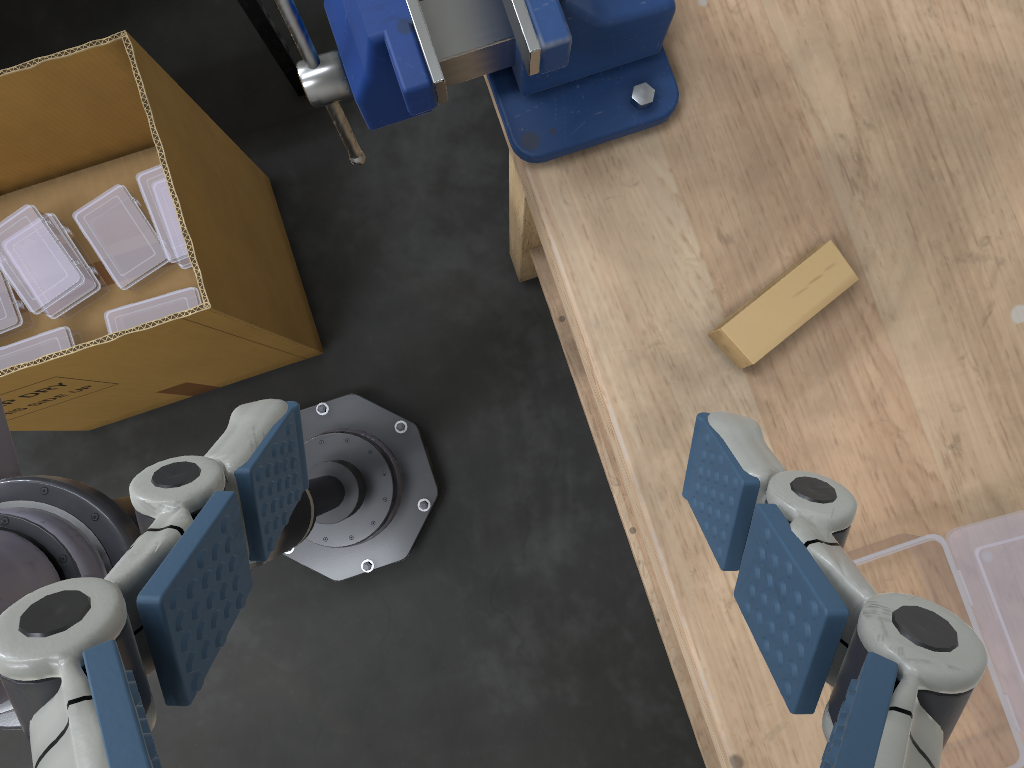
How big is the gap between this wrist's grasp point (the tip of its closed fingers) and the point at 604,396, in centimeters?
33.2

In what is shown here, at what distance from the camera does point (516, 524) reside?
4.342ft

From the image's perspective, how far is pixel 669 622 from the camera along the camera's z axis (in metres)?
1.070

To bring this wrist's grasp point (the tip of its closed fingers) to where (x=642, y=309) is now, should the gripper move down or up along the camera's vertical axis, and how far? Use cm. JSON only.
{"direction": "up", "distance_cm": 7.3}

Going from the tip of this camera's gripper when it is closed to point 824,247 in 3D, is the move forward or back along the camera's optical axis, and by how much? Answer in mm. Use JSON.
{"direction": "forward", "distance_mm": 304}

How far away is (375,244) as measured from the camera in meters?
1.364

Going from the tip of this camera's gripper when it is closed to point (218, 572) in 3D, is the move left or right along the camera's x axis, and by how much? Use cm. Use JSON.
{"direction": "left", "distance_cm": 4.5}

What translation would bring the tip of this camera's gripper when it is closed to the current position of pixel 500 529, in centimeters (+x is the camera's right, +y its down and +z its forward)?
(-2.1, 28.6, 118.4)

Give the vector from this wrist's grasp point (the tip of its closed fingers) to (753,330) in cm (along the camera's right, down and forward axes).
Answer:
(17.1, -5.6, 30.0)

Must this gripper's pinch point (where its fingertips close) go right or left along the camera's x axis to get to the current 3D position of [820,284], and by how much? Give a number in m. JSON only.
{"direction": "right", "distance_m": 0.219}

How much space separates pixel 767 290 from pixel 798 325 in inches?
1.28

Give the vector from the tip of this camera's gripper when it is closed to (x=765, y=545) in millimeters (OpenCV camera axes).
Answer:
(46, 9, -31)

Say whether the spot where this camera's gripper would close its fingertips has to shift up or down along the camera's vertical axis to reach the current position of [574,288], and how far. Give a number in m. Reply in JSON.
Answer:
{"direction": "up", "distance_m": 0.089}

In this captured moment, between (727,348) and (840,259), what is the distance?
98mm

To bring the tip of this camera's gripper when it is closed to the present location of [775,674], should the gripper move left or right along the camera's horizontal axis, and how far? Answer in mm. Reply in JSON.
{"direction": "right", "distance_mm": 46}

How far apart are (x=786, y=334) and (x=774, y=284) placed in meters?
0.036

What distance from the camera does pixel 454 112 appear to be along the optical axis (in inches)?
54.54

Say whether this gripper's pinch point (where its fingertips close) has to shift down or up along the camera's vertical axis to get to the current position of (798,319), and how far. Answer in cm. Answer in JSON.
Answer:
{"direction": "up", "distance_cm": 6.3}

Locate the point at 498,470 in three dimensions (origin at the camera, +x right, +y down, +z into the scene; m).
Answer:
(-0.028, 0.182, 1.331)

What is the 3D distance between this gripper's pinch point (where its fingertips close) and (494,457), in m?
1.203
